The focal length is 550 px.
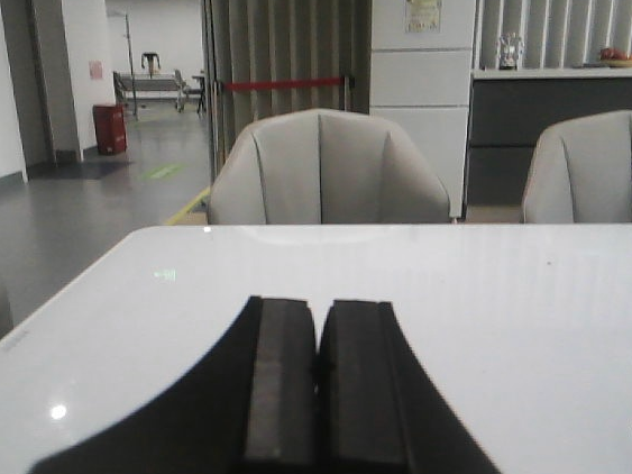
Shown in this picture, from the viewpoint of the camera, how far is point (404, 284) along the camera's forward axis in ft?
2.227

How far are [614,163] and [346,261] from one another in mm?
628

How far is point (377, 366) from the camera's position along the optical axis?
9.1 cm

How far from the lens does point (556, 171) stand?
40.28 inches

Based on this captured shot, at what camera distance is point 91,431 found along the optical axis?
1.420 ft

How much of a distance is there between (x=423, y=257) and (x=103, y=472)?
71.9 centimetres

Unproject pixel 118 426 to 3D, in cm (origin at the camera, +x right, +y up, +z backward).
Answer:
(-2.6, -2.5, -7.5)

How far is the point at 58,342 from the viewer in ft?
1.874

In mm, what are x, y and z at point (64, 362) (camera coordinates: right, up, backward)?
(-237, -118, -532)

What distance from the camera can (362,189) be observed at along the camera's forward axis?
3.787 ft

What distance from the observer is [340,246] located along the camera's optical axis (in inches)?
32.28

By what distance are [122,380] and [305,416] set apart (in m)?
0.463

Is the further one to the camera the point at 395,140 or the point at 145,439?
the point at 395,140

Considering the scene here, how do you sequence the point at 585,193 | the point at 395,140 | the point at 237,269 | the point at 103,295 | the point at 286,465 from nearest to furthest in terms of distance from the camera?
the point at 286,465
the point at 103,295
the point at 237,269
the point at 585,193
the point at 395,140

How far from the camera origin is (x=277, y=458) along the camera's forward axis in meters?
0.072

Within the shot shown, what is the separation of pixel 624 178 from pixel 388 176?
1.469 feet

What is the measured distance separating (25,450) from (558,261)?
2.097 ft

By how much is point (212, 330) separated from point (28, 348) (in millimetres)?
180

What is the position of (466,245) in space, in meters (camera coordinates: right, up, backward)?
(0.221, -0.012, -0.808)

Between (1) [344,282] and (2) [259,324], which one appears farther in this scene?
(1) [344,282]

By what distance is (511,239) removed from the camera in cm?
82.2

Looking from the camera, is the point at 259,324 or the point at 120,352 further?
the point at 120,352

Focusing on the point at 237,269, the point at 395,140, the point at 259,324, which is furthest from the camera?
the point at 395,140
